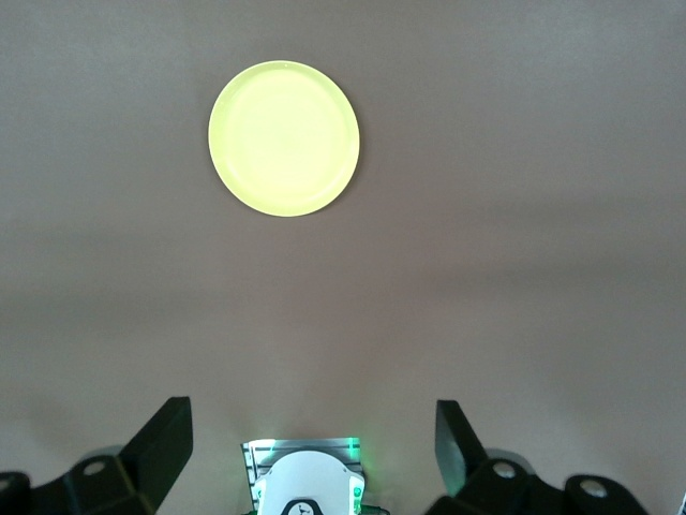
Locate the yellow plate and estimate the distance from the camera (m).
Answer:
[284, 138], 0.521 m

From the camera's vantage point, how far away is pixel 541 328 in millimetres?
614

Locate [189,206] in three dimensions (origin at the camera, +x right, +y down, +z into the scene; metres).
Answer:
(-0.209, -0.070, 0.552)

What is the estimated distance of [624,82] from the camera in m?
0.500

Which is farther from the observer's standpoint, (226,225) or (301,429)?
(301,429)

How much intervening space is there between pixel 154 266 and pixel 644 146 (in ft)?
2.202

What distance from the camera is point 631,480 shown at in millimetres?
713

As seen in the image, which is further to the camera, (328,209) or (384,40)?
(328,209)

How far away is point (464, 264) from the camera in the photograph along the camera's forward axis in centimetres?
58.0

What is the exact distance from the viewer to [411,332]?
24.23 inches

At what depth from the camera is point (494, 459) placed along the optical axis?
0.360 ft

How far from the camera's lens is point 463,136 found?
522 mm

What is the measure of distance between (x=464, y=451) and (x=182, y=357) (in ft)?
1.954

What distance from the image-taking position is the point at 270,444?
2.253ft

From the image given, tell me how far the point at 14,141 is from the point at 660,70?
2.645ft

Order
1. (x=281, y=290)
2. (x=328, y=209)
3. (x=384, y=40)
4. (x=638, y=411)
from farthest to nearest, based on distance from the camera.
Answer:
(x=638, y=411), (x=281, y=290), (x=328, y=209), (x=384, y=40)

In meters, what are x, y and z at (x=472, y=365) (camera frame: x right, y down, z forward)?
(0.194, 0.163, 0.635)

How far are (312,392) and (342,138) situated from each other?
0.386 meters
